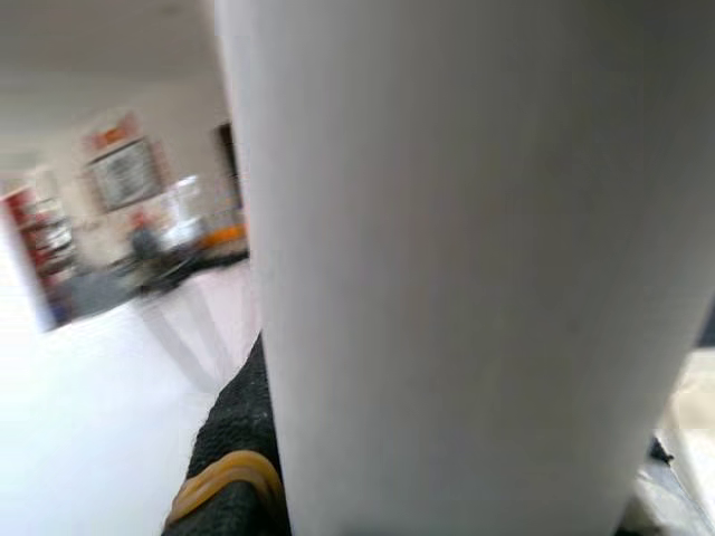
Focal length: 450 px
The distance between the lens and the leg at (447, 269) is 5 centimeters.
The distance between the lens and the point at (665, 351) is 5 centimeters.
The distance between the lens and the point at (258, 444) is 7 centimeters.
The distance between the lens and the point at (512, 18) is 4 centimeters.
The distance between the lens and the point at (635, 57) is 4 centimeters.
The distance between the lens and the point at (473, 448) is 5 centimeters.
